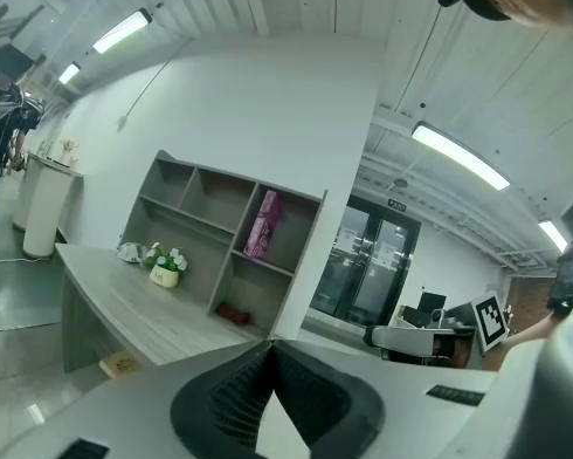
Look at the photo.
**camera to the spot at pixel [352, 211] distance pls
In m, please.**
3.573 meters

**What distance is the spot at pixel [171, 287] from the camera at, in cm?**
68.5 centimeters

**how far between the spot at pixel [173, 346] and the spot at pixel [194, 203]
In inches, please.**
24.6 inches

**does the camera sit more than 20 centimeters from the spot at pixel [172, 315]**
yep

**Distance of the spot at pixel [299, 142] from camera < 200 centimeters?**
yep

